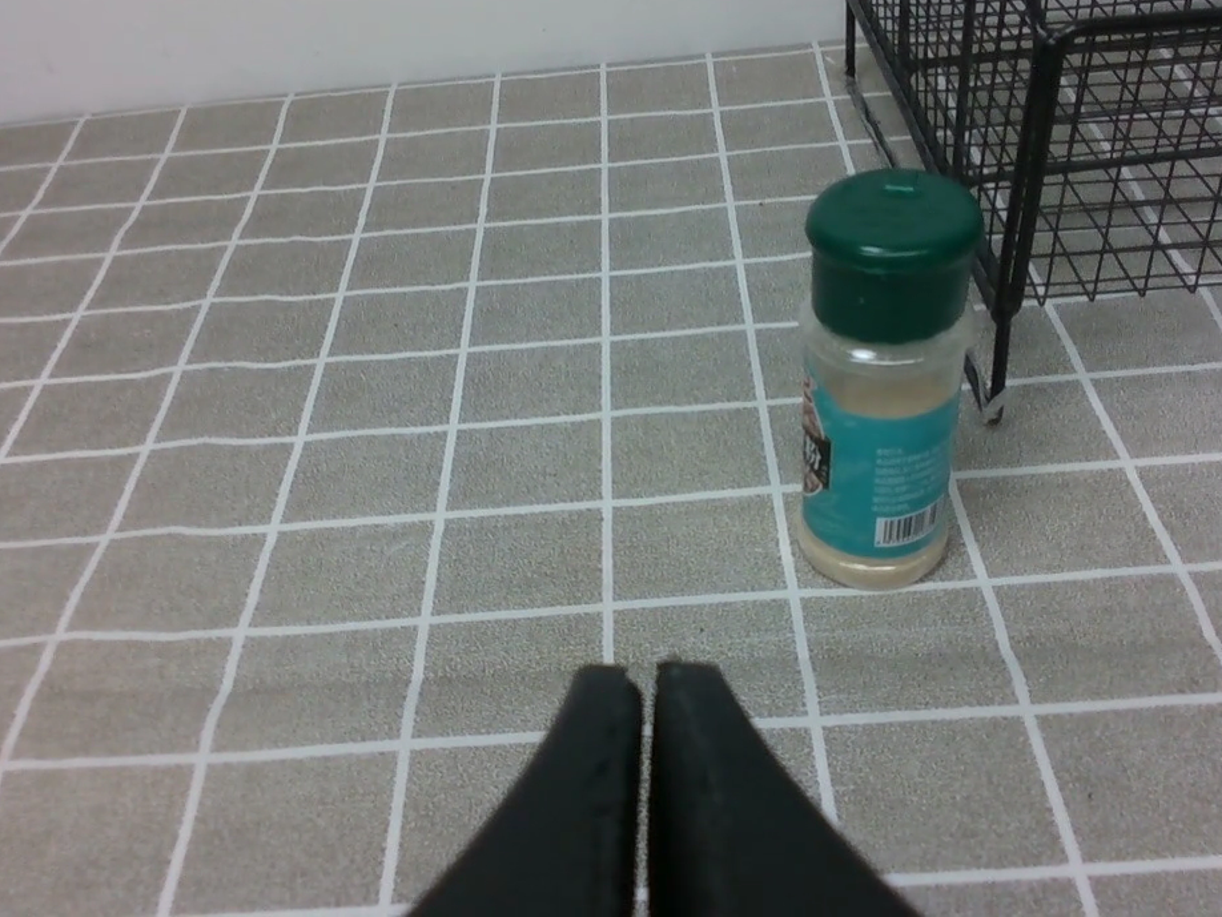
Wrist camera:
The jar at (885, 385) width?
1.4 inches.
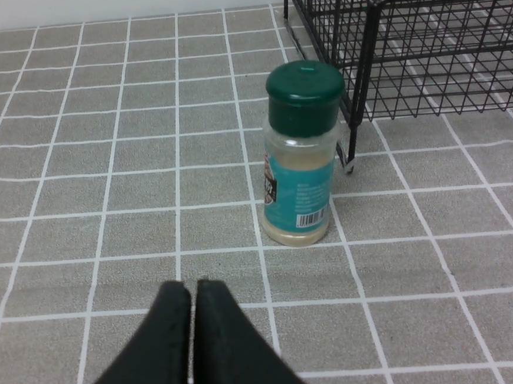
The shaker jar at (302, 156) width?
1.4 inches.
